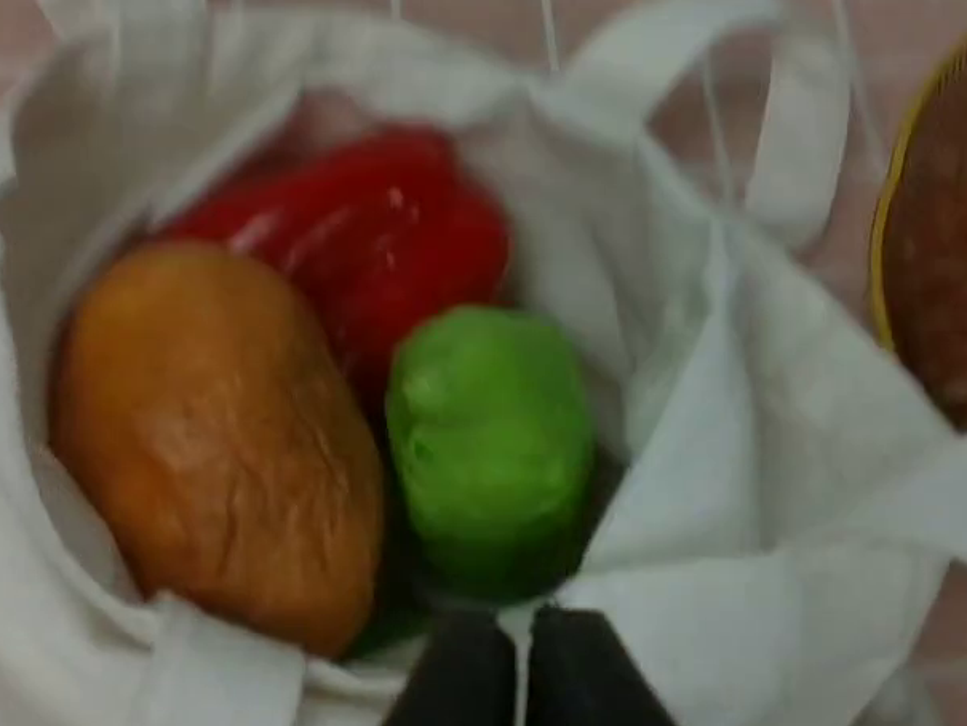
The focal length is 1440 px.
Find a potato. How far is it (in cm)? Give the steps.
Pixel: (208, 429)
Endpoints: (111, 265), (347, 646)
Apparent size = √((347 − 111)² + (646 − 265)²) = 448 px
Real size ≈ 8.0 cm
Distance from the camera = focal length × real size / apparent size = 1440 × 8.0 / 448 = 25.7 cm
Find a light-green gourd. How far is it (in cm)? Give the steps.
Pixel: (493, 432)
Endpoints: (397, 472), (592, 429)
Apparent size = √((592 − 397)² + (472 − 429)²) = 200 px
Real size ≈ 3.8 cm
Distance from the camera = focal length × real size / apparent size = 1440 × 3.8 / 200 = 27.4 cm
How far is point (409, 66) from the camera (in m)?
0.323
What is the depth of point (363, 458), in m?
0.266
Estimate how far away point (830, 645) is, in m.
0.252
